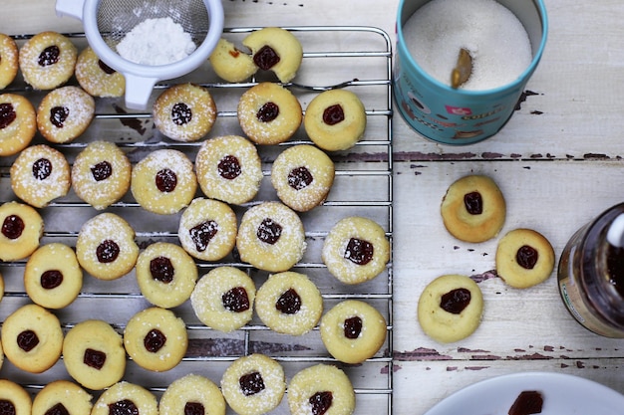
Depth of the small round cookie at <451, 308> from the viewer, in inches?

25 inches.

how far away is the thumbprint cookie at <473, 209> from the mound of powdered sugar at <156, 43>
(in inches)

8 inches.

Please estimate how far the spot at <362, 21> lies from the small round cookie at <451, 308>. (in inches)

7 inches.

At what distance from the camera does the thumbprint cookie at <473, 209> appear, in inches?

25 inches.

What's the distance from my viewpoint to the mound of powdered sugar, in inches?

25 inches.

